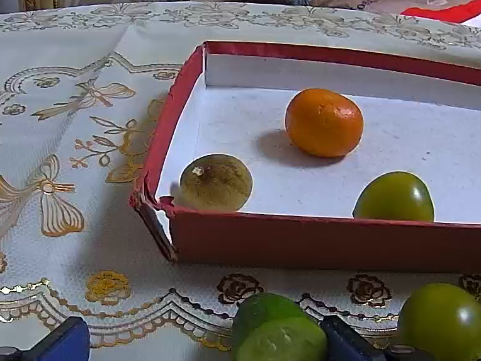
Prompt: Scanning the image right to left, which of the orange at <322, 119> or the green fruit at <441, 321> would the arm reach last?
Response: the orange

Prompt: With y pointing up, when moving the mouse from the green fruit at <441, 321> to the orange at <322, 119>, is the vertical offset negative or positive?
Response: positive

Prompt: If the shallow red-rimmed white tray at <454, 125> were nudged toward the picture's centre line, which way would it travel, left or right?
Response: left

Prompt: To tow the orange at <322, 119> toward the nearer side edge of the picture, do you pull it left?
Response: no

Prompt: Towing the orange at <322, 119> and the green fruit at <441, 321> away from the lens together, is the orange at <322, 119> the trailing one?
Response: no

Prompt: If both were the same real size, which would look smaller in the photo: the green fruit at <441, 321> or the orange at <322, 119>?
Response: the orange

